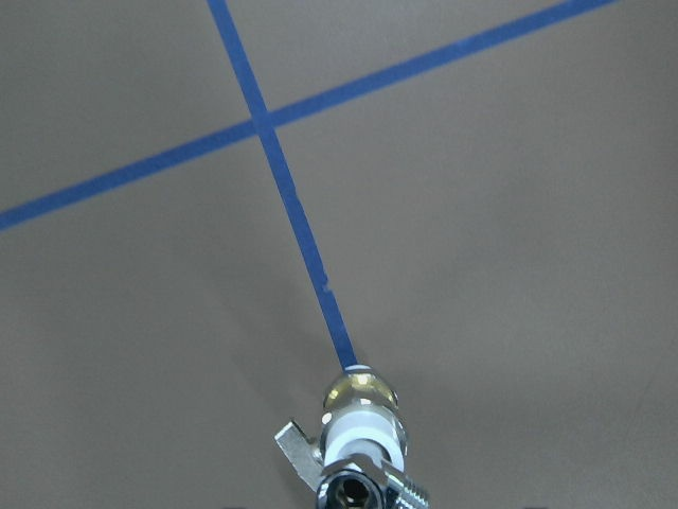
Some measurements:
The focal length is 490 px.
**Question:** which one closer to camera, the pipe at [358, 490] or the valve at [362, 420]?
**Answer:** The pipe

